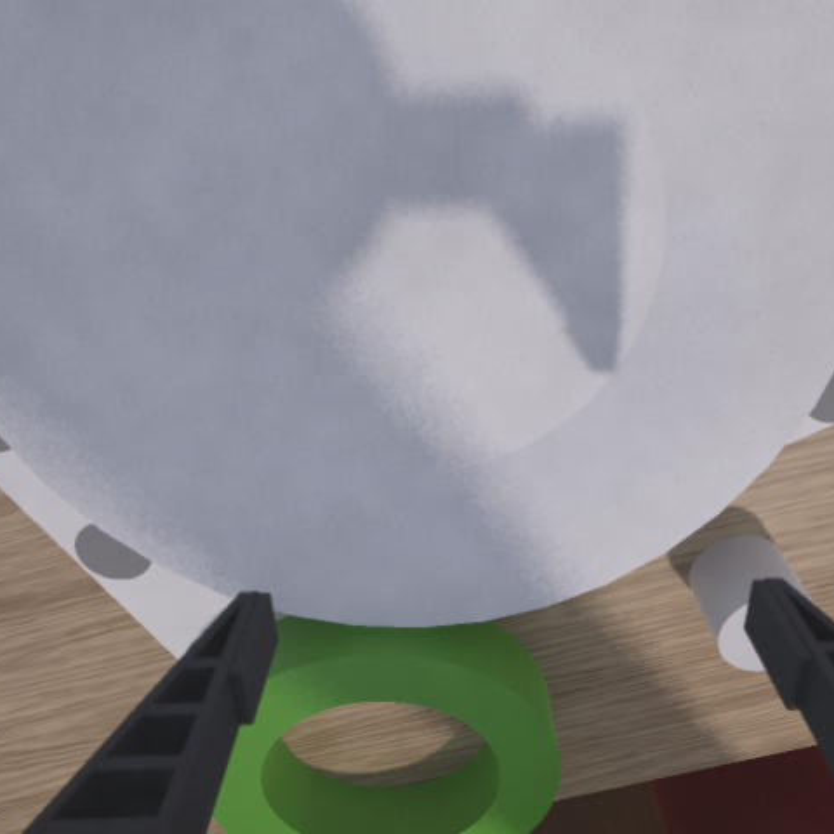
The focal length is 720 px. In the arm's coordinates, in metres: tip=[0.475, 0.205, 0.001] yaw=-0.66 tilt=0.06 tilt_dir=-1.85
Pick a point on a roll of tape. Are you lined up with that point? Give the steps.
Roll of tape: pixel (405, 671)
Where the gripper would land: (489, 452)
Gap right in the picture ≈ -0.025 m
Gap up in the picture ≈ -0.060 m
Picture right, in the arm's axes = (cos(yaw), sin(yaw)) = (cos(-0.66), sin(-0.66)) = (0.790, -0.613)
Picture up, in the arm's axes = (-sin(yaw), cos(yaw)) = (0.613, 0.790)
Move = gap right · picture right + gap up · picture up = -0.025 · (0.790, -0.613) + (-0.060) · (0.613, 0.790) = (-0.057, -0.032) m
New position = tip + move = (0.475, 0.205) + (-0.057, -0.032) = (0.418, 0.173) m
Distance to move = √((-0.057)² + (-0.032)²) = 0.065 m
Lined up (within 0.02 m)? 0.065 ≥ 0.02, so no
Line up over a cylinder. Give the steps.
Cylinder: pixel (730, 589)
Where the gripper would land: (489, 452)
Gap right in the picture ≈ 0.068 m
Gap up in the picture ≈ -0.040 m
Picture right, in the arm's axes = (cos(yaw), sin(yaw)) = (cos(-0.66), sin(-0.66)) = (0.790, -0.613)
Picture up, in the arm's axes = (-sin(yaw), cos(yaw)) = (0.613, 0.790)
Move = gap right · picture right + gap up · picture up = 0.068 · (0.790, -0.613) + (-0.040) · (0.613, 0.790) = (0.029, -0.073) m
New position = tip + move = (0.475, 0.205) + (0.029, -0.073) = (0.504, 0.132) m
Distance to move = √(0.029² + (-0.073)²) = 0.079 m
Lined up before the move (within 0.02 m)? 0.079 ≥ 0.02, so no
